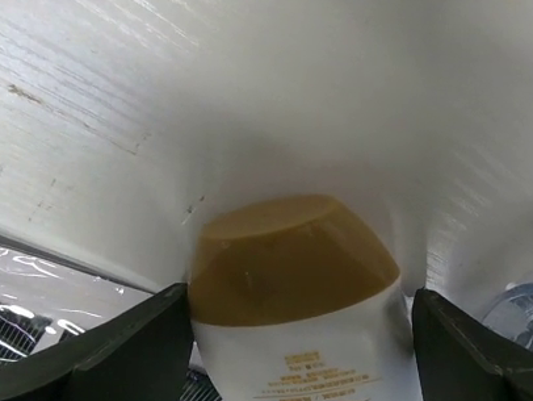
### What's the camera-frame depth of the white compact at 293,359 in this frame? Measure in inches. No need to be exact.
5

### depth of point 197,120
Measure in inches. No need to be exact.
5

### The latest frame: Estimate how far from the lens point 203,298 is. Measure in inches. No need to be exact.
5

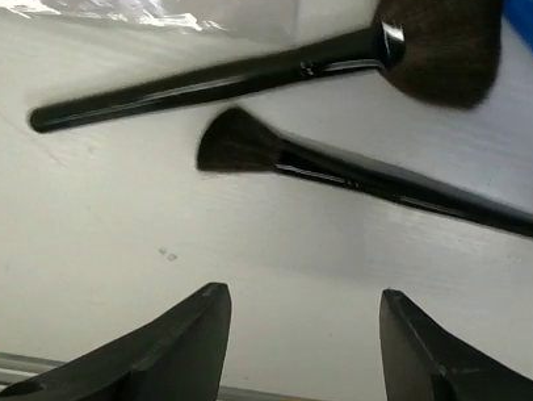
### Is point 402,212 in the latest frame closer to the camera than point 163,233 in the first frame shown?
No

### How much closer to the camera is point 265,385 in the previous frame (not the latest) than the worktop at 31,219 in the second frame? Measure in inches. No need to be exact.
4

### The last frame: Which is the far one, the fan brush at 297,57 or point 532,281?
point 532,281

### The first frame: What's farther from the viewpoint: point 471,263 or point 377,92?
point 471,263

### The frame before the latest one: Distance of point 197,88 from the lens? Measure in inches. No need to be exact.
5

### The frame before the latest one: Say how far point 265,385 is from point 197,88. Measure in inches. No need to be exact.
3

